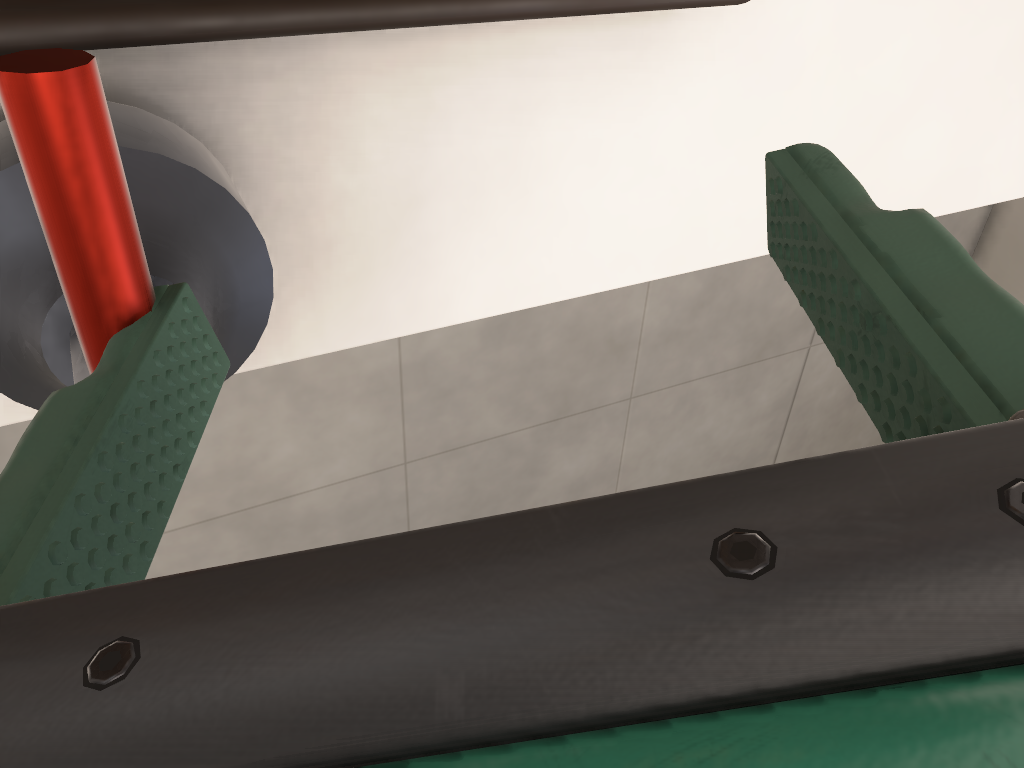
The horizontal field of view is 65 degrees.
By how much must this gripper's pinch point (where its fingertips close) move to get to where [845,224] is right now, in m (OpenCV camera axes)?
(0.054, -0.001, -0.035)

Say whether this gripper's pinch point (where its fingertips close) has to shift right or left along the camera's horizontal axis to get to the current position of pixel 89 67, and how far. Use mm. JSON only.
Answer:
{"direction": "left", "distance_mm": 56}

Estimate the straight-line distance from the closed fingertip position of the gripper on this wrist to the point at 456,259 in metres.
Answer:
0.128

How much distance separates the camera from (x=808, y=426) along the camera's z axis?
1.863m

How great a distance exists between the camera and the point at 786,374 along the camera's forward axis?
1.708 meters

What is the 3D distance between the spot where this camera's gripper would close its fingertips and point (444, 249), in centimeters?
12.4

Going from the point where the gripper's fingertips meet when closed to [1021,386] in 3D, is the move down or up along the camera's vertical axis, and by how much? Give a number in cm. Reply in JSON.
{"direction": "down", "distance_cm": 2.3}

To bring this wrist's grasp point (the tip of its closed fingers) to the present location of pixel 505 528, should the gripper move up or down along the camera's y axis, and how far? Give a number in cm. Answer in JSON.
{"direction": "down", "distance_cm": 3.4}

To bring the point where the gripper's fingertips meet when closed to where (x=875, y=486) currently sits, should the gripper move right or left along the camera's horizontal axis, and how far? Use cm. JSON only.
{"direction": "right", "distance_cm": 3.4}

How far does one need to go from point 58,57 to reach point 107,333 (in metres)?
0.044

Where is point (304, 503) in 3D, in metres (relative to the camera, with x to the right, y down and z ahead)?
(-0.333, 0.192, 1.296)

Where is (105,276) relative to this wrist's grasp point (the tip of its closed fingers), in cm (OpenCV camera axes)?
(-6.1, 0.5, -1.8)

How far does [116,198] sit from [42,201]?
1.0 cm

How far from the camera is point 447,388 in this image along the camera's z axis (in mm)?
1299

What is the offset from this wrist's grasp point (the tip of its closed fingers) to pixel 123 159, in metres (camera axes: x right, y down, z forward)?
(-0.075, -0.024, 0.017)

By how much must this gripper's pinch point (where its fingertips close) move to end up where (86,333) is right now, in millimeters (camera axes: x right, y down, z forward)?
(-67, 14, -12)

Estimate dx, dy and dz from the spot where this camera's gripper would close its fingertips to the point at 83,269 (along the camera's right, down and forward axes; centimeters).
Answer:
(-6.3, 0.4, -2.0)

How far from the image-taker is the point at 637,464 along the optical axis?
164.4 cm

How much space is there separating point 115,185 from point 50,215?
11 millimetres

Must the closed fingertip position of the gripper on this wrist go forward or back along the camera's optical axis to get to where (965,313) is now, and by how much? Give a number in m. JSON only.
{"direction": "back", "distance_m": 0.057}
